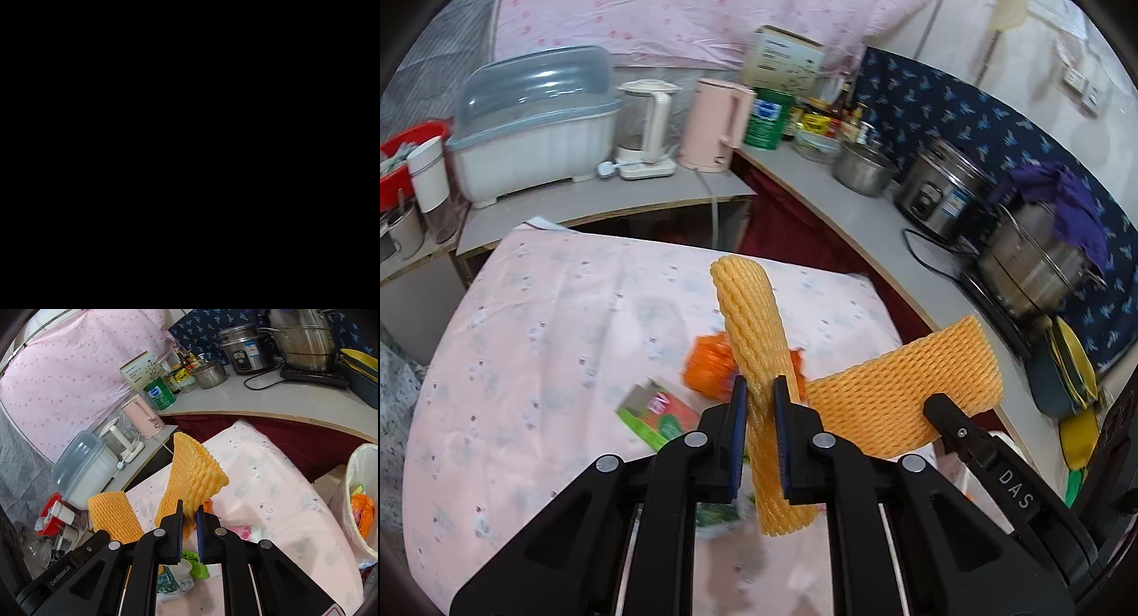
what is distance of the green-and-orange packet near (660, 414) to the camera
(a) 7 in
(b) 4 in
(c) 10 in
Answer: c
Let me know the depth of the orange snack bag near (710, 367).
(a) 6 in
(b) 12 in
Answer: b
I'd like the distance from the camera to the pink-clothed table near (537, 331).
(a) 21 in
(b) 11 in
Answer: b
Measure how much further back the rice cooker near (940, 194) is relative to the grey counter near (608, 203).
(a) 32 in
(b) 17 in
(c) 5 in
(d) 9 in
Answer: c
